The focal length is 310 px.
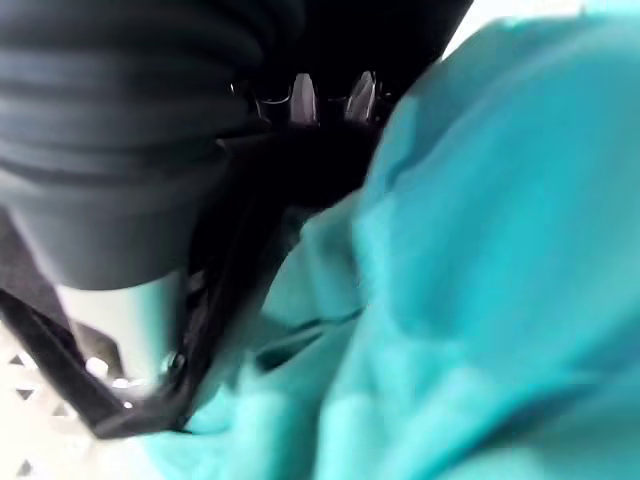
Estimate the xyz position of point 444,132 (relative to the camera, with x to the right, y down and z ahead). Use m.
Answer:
(0.034, -0.030, 0.076)

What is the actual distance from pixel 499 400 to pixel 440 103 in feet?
0.259

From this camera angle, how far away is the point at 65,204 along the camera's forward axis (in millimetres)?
70

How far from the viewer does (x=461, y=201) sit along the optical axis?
6.4cm

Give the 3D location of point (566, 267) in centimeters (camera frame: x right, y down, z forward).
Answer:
(4.4, 0.2, 5.3)

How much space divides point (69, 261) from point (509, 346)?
0.331ft

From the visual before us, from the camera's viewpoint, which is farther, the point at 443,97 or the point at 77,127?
the point at 443,97

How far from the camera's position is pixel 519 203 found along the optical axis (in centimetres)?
6.5

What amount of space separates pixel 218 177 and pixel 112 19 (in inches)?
1.65

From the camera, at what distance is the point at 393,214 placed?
67 mm

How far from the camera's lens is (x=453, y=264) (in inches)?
2.40

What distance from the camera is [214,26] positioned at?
64 millimetres

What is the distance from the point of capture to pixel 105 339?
0.103m

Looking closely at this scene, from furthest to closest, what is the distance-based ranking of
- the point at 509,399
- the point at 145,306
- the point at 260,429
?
1. the point at 145,306
2. the point at 260,429
3. the point at 509,399

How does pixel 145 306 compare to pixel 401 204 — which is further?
pixel 145 306

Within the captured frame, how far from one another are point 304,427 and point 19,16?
0.361 feet

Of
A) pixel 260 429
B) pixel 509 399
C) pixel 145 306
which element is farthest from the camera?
pixel 145 306

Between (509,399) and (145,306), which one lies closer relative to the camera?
(509,399)

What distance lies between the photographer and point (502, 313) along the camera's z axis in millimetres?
53

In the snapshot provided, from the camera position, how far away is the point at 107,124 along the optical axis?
6.2cm

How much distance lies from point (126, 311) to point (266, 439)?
58 millimetres

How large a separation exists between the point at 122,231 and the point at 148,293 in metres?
0.024

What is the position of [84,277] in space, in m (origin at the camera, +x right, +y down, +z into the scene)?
(-0.061, 0.006, 0.087)
